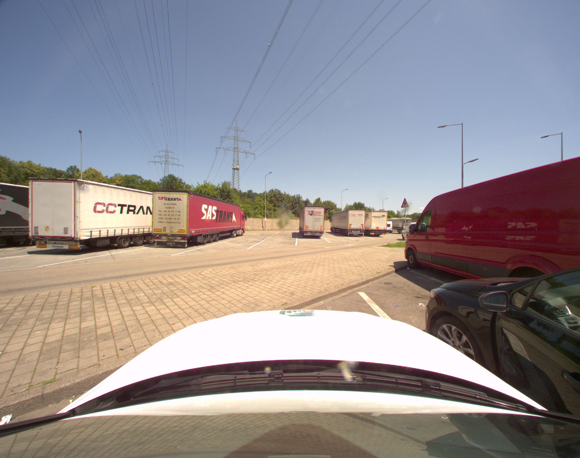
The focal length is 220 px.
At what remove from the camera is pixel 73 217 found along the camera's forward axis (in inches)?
446

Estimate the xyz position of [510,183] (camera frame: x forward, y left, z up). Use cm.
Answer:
(414, -413, 84)

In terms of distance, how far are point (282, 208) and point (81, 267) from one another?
161 feet

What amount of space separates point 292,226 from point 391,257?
1783 inches

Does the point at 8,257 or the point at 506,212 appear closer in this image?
the point at 506,212

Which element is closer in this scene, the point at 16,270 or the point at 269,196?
the point at 16,270

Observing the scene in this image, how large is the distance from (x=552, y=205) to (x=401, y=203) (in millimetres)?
14624

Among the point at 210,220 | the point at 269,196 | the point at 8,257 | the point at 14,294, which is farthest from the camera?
the point at 269,196

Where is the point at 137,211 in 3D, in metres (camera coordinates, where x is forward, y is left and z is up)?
(15.60, 11.29, 1.13)

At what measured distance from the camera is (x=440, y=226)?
249 inches

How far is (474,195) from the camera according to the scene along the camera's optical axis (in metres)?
5.04

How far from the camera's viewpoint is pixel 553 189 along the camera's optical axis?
11.1 feet

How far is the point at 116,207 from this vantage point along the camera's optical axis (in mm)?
13821

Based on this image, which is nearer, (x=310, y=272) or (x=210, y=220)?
(x=310, y=272)

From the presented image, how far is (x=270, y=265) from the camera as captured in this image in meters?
7.91

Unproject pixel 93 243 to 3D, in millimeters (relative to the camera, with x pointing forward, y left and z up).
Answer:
(12786, 11800, -908)

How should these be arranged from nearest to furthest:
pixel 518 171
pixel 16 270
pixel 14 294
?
pixel 518 171 < pixel 14 294 < pixel 16 270

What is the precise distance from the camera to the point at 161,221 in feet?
49.4

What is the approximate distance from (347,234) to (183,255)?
3017 centimetres

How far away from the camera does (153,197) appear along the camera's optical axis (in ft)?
57.1

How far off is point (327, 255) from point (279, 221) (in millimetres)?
41832

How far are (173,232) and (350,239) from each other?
786 inches

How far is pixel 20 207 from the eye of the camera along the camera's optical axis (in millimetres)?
14053
